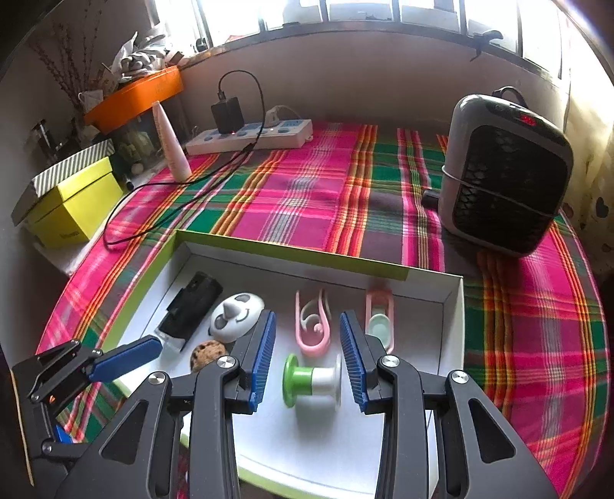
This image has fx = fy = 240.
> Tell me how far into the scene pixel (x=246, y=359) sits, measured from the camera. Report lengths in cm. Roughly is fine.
8 cm
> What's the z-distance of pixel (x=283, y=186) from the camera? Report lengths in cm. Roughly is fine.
28 cm
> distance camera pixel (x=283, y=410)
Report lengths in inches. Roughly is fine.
5 in
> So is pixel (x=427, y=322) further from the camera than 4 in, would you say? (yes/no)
yes
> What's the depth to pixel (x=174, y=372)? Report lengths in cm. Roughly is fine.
15 cm
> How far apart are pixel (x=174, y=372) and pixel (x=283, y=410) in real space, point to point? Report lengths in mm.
90 mm
